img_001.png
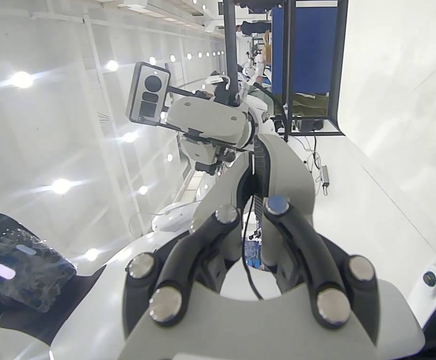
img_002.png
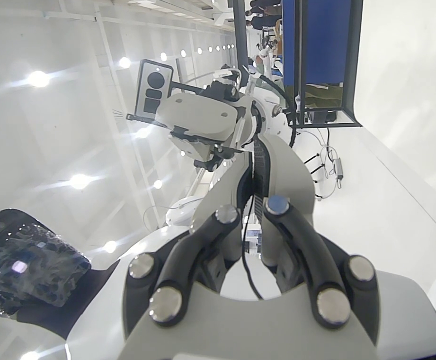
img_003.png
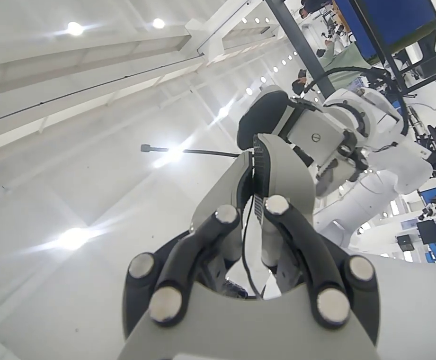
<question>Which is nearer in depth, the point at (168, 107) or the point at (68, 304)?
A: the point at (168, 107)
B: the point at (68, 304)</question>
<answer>B: the point at (68, 304)</answer>
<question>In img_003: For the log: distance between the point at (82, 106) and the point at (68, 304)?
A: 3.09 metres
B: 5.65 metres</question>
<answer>A: 3.09 metres</answer>
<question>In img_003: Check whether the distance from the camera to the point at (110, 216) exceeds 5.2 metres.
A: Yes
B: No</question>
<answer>B: No</answer>
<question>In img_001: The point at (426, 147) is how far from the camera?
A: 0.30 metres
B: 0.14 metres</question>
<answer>A: 0.30 metres</answer>
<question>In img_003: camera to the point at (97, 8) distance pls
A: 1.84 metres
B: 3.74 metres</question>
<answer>B: 3.74 metres</answer>
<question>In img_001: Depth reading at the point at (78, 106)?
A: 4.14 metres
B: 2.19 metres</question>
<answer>A: 4.14 metres</answer>
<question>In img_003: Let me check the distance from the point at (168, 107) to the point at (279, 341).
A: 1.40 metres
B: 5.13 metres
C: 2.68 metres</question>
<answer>B: 5.13 metres</answer>
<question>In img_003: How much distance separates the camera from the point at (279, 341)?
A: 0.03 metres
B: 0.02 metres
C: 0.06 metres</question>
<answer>C: 0.06 metres</answer>
